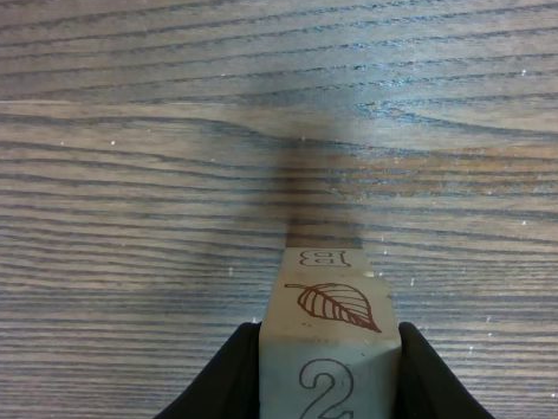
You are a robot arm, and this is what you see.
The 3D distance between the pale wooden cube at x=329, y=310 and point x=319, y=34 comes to 3.9 in.
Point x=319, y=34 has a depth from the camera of 5.4 in.
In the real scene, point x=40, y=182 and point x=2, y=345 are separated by 2.8 in, point to point.
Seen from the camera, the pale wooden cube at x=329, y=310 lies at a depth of 3.5 in.
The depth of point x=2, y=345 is 6.6 in.
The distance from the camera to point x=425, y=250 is 5.7 in.
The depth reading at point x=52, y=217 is 6.2 in.
